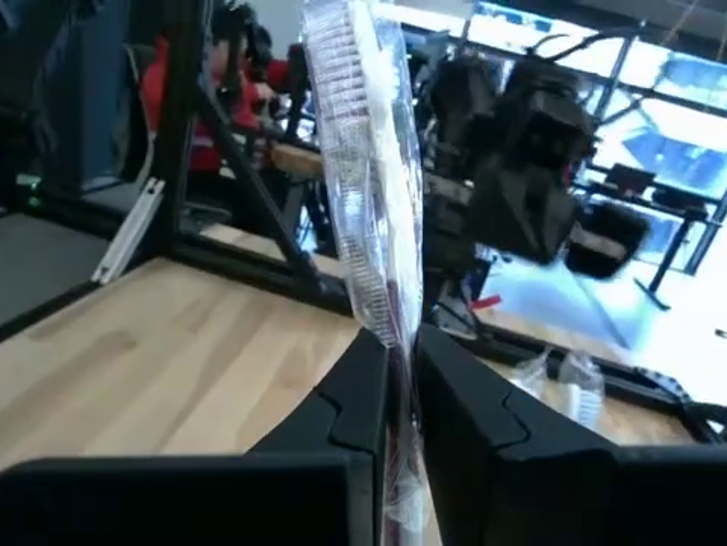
### So how far away from us is the wrapper located at (397, 325) in this picture? Roughly is fine.
Approximately 97 millimetres.

### What's the distance from my viewpoint to point (264, 72)? Roughly is fine.
It's roughly 1885 millimetres from the lens.

### Need to know if point (346, 123) is further from the camera than point (94, 384). Return a boolean.
false

